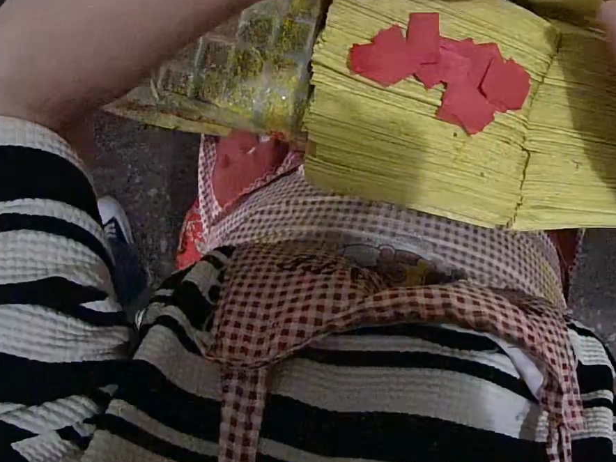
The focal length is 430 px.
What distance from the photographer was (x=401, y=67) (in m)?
0.182

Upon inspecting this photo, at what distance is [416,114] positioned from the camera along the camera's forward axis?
19.1 cm

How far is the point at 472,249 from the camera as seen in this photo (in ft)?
0.877

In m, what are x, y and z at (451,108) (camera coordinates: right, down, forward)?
(0.067, -0.058, 0.188)

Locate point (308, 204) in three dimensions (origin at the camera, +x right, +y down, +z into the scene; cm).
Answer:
(0.0, -1.9, 30.4)

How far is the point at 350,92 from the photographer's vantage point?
0.189 metres

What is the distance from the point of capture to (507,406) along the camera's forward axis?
0.560ft

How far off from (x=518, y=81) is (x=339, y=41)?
0.295 feet

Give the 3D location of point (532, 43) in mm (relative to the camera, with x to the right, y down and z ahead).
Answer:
(107, -91, 175)

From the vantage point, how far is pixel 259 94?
1.032 ft

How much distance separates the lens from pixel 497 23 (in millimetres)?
173

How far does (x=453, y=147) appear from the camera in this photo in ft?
0.642

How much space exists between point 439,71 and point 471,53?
0.69 inches

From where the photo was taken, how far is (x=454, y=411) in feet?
0.506
